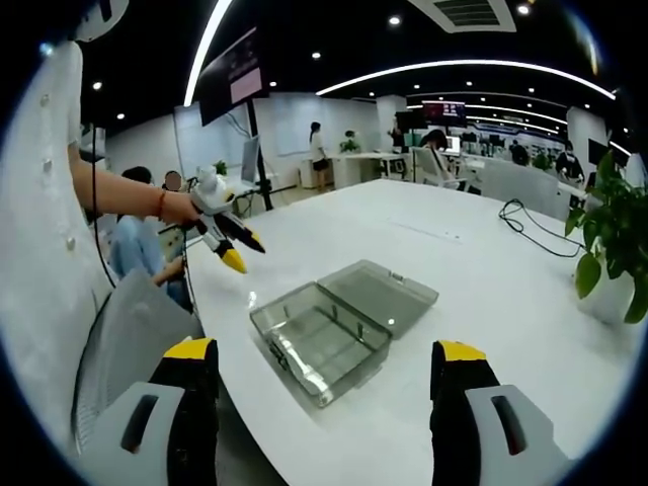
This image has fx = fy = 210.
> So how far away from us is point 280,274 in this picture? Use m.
around 0.445 m
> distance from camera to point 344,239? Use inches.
around 22.2 in
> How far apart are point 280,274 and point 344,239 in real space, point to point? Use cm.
around 20.5 cm
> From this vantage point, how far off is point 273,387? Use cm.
around 21.5 cm
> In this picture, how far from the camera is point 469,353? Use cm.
around 10.7 cm
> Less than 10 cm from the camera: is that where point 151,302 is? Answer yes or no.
no
